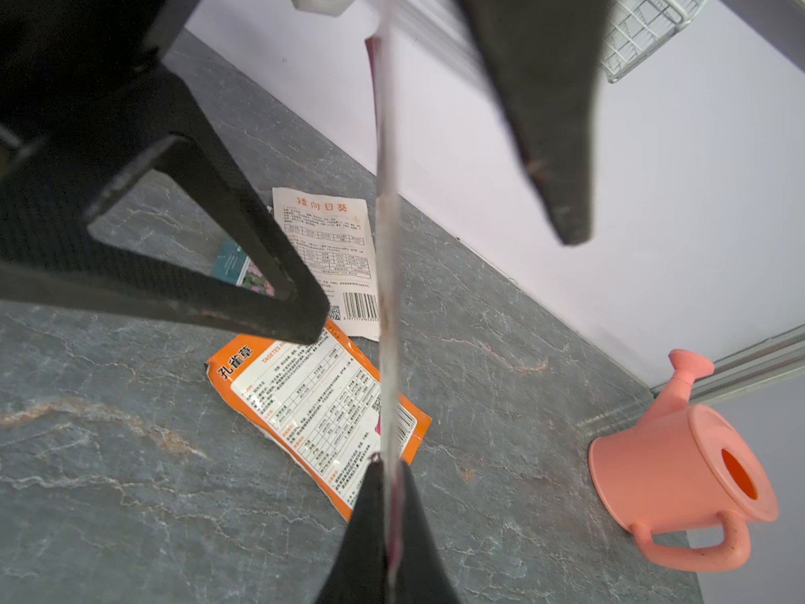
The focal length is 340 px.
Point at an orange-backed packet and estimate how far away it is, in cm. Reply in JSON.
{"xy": [320, 414], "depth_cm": 27.5}
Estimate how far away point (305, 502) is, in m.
0.242
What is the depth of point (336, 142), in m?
0.521
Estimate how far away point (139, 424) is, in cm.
22.3
